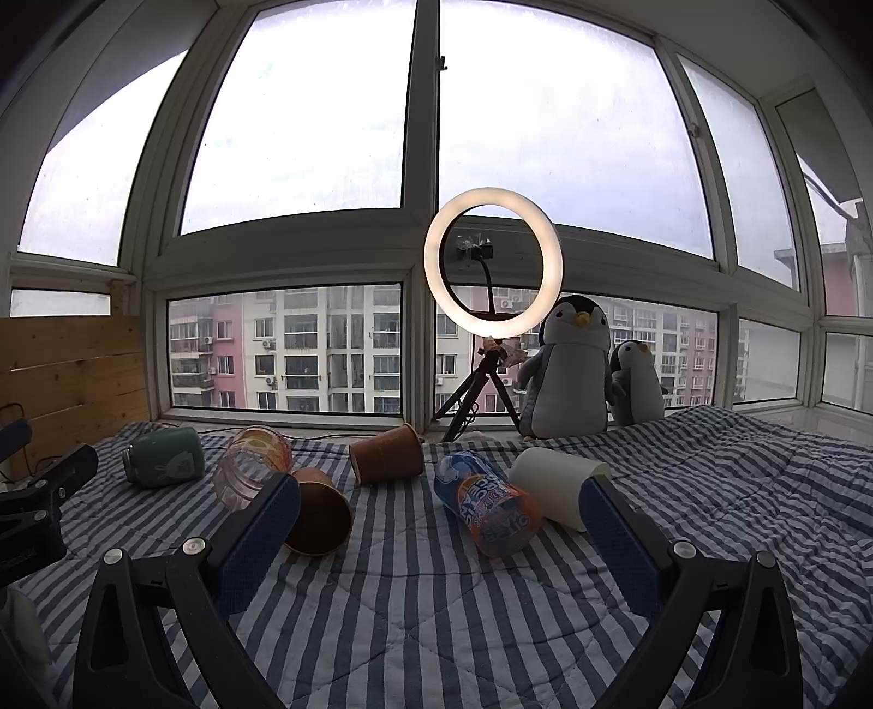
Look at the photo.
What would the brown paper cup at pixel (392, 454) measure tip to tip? Around 9.3cm.
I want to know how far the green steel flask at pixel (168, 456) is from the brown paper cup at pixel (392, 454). Around 31.5cm.
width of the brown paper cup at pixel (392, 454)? Around 6.2cm.
